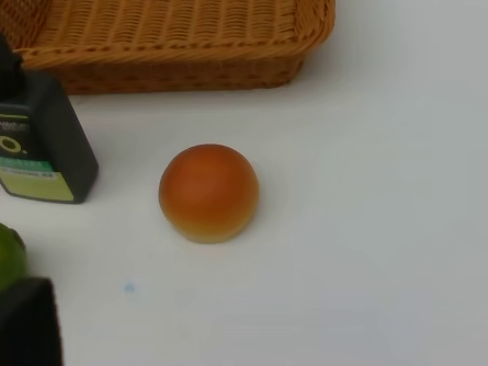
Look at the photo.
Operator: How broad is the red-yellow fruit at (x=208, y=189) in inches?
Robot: 2.5
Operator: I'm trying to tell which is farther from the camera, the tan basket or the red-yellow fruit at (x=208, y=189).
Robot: tan basket
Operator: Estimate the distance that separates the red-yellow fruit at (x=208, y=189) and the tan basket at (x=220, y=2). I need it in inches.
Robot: 10.3
